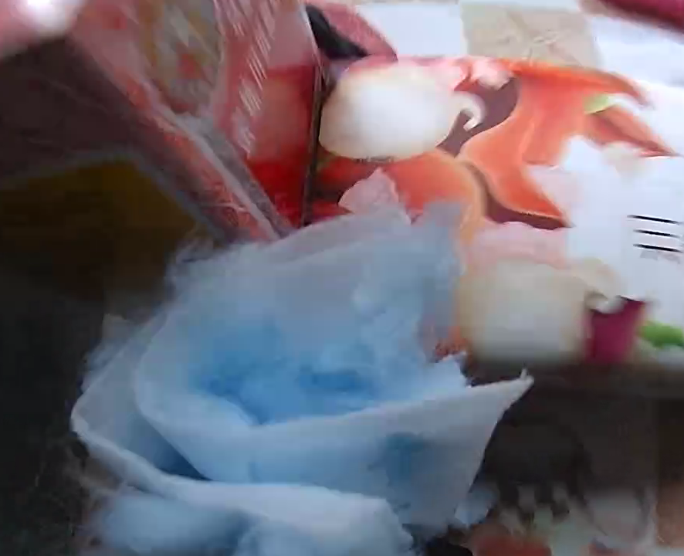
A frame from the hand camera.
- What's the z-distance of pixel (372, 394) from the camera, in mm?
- Around 73 mm.
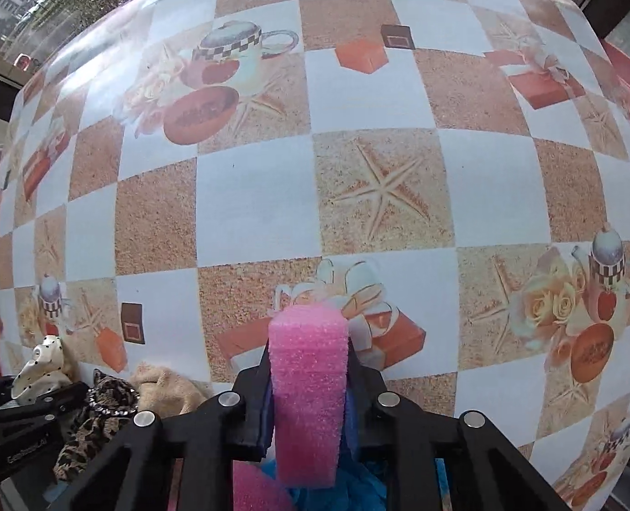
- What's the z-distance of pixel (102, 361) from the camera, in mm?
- Around 145 mm.
